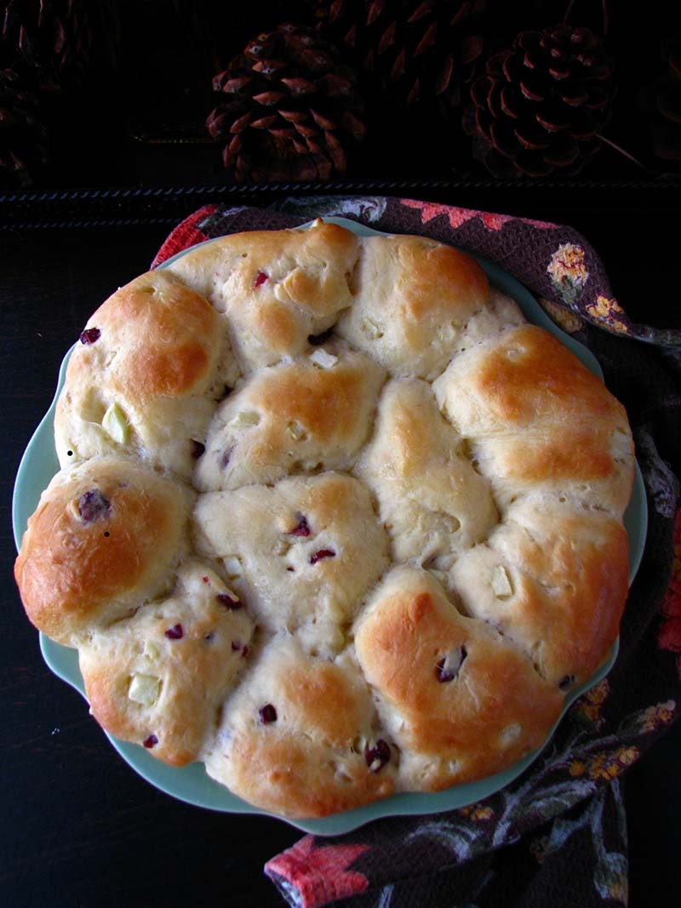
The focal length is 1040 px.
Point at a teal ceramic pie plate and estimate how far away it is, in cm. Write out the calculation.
Pixel: (193, 776)
Edges: (66, 681), (643, 531)
Apparent span = √((643 - 66)² + (681 - 531)²) = 596 px
Physical span ≈ 25.8 cm
Distance from the camera = focal length × physical span / apparent span = 1040 × 25.8 / 596 = 45.0 cm
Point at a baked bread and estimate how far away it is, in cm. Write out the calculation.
Pixel: (329, 516)
Edges: (56, 439), (624, 603)
Apparent span = √((624 - 56)² + (603 - 439)²) = 591 px
Physical span ≈ 25.5 cm
Distance from the camera = focal length × physical span / apparent span = 1040 × 25.5 / 591 = 44.9 cm
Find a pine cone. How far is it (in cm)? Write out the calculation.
Pixel: (286, 109)
Edges: (266, 179), (308, 29)
Apparent span = √((308 - 266)² + (179 - 29)²) = 156 px
Physical span ≈ 7.5 cm
Distance from the camera = focal length × physical span / apparent span = 1040 × 7.5 / 156 = 50.0 cm
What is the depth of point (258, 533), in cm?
44.0
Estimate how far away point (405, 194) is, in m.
0.54
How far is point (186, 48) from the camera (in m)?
0.58
